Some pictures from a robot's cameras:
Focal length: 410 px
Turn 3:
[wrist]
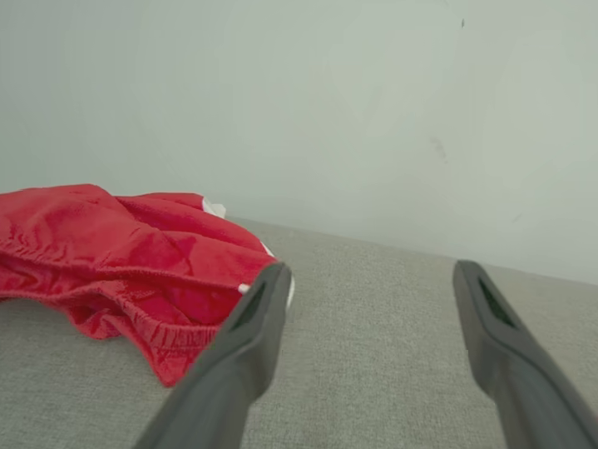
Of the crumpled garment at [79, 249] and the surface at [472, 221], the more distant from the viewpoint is the surface at [472, 221].
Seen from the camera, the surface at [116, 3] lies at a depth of 57 centimetres.
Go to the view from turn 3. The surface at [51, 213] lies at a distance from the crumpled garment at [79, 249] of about 3 centimetres.
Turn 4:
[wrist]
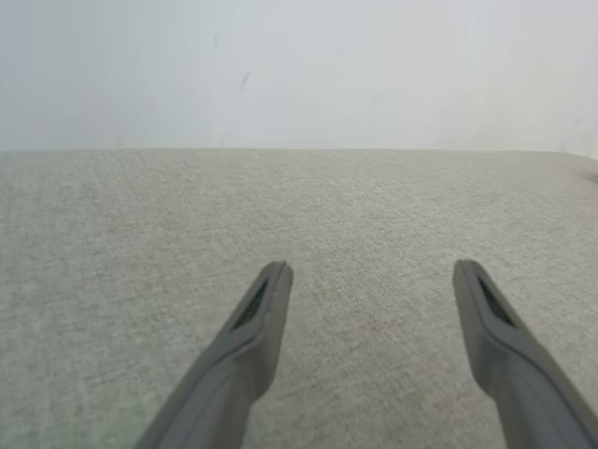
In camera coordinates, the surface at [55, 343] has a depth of 11 centimetres.
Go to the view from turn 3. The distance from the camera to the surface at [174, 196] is 38 centimetres.
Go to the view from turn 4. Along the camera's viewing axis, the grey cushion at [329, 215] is 19 centimetres out.
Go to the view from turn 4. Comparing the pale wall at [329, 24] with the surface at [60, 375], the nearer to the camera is the surface at [60, 375].
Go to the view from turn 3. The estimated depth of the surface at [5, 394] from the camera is 23 centimetres.
